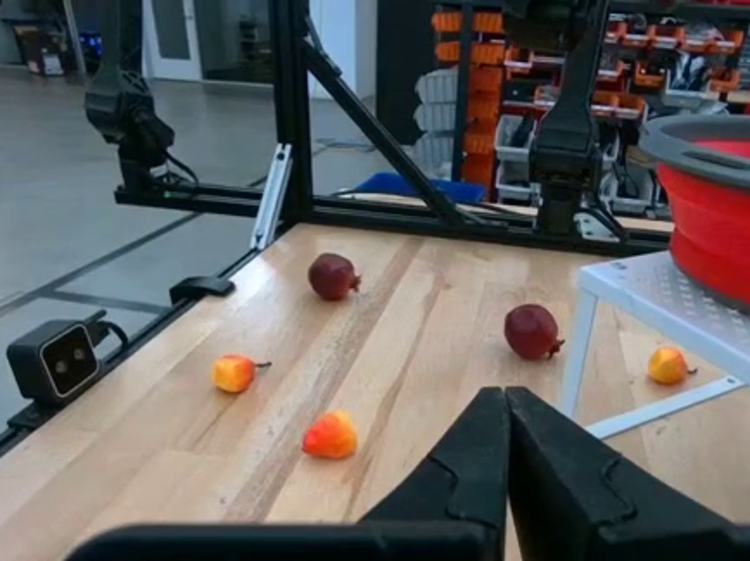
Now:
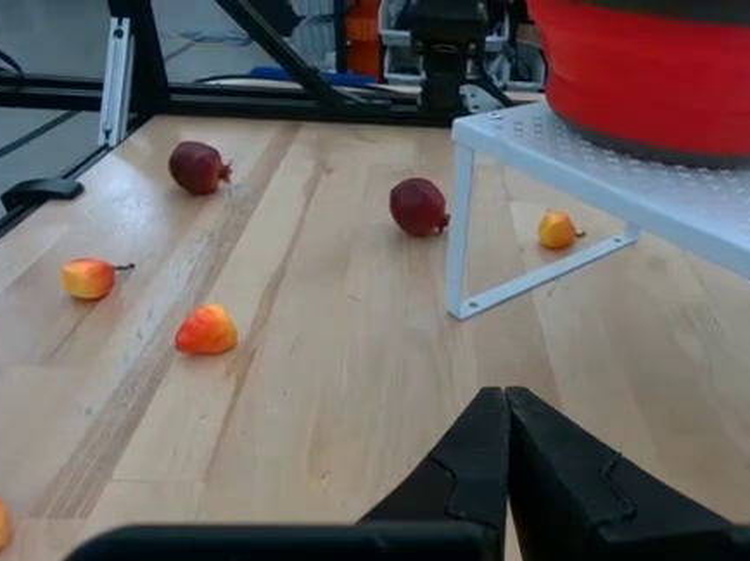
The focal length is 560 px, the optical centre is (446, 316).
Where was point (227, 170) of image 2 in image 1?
[357, 280]
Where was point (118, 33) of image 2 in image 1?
[280, 156]
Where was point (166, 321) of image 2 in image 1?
[294, 421]
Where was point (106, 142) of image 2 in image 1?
[256, 245]
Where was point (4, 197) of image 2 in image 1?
[172, 291]
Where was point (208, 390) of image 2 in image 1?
[327, 495]
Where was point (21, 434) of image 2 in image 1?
[166, 515]
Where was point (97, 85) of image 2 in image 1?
[255, 196]
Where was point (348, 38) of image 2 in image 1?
[464, 151]
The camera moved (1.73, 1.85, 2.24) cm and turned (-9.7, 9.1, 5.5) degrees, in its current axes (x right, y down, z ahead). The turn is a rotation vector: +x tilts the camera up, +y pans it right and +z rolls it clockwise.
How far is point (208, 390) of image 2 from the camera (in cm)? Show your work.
Match in image 1: (327, 495)
Lens distortion: small
Without the rotation = (327, 495) rotated by (9.7, -9.1, -5.5) degrees = (251, 415)
Parallax in x = 251 - 208 = 43 px
Pixels from centre = 251 - 446 = -195 px
Depth = (focal length × move right - pixels from centre × move ahead) / parallax = (560 × 1.73 - (-195) × 2.24) / 43 = (968.8 - (-436.8)) / 43 = 1405.6 / 43 = 32.7 cm
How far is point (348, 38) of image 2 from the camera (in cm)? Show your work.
Match in image 1: (464, 151)
Lens distortion: small
Without the rotation = (464, 151) rotated by (9.7, -9.1, -5.5) degrees = (351, 42)
Parallax in y = 42 - 38 = 4 px, too small to triangulate
Depth by eye ≈ 265.9 cm
